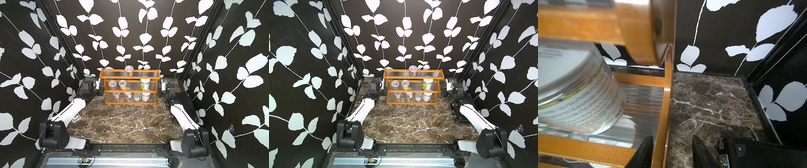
Query: Should the end effector go left or right so it's aligned with the jar @ (x=574, y=90)? Reply in plain English.
Result: I'd say left.
Query: I'm the arm. In my wrist camera, how far is the jar @ (x=574, y=90) above or below where I'm pointing? Reply in plain English.
Result: 4.9 cm up relative to the gripper axis.
Query: Tell me how much farther the gripper must advance to line up with the jar @ (x=574, y=90). Reply in plain English.
Result: Still 0.7 cm.
